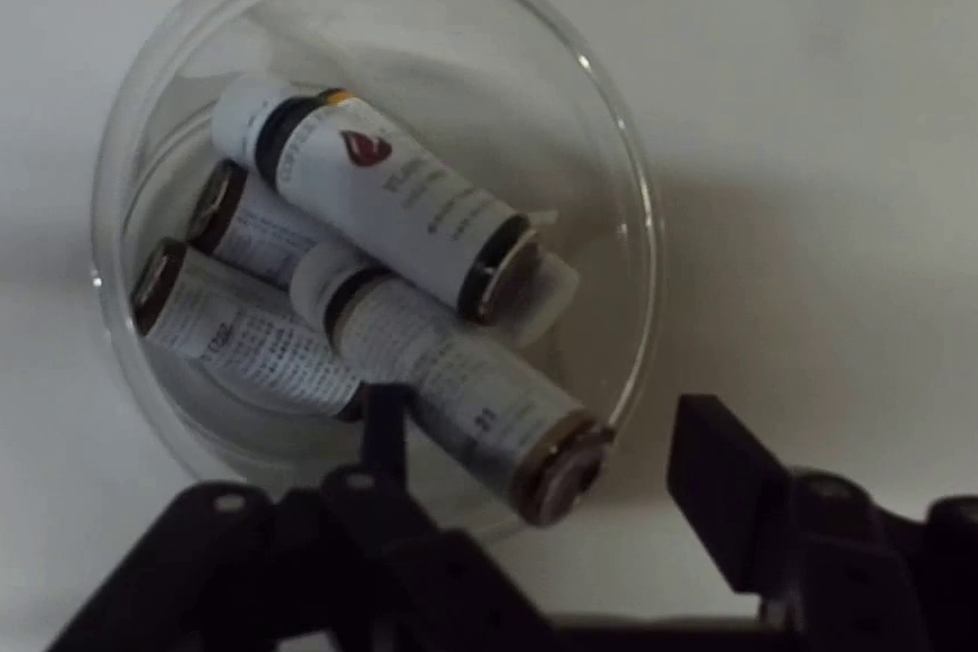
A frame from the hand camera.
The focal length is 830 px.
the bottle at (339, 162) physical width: 2.7 cm
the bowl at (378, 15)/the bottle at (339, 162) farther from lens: The bowl
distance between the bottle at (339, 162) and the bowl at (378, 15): 9.5 cm
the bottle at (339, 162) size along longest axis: 8.1 cm
